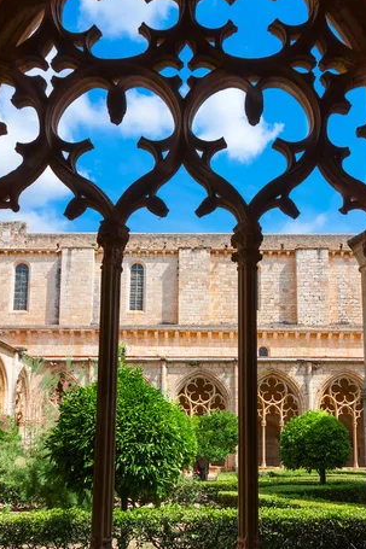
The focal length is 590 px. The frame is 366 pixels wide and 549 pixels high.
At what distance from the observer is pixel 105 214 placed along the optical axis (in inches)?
122

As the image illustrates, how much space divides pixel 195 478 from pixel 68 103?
29.5ft

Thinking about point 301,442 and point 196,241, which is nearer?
point 301,442

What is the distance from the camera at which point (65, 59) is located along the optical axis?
11.0 ft

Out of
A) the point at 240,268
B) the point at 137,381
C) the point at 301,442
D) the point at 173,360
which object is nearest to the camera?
the point at 240,268

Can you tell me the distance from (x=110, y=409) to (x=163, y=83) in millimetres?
1772

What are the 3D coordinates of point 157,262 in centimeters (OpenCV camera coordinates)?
(-110, -52, 2566)

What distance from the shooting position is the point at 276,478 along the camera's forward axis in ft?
42.4

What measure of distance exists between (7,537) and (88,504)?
191 centimetres

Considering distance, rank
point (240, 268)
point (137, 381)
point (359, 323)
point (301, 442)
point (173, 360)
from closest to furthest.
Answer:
1. point (240, 268)
2. point (137, 381)
3. point (301, 442)
4. point (173, 360)
5. point (359, 323)

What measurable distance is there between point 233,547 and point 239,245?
215 cm

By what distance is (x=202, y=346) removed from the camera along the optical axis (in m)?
22.7

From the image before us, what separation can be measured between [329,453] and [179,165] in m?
9.40

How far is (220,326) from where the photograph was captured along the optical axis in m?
22.4

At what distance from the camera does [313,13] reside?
11.2ft

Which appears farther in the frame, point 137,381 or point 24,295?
point 24,295

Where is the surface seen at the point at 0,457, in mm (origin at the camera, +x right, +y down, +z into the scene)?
(-2112, 2126, 6812)

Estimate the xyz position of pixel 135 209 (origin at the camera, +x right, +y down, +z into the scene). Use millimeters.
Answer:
(-245, -339, 3101)

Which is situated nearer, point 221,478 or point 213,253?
point 221,478

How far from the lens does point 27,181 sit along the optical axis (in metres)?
3.17

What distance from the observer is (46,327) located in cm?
2269

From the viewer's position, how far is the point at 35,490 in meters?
6.24

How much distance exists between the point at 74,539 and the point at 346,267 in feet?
75.8
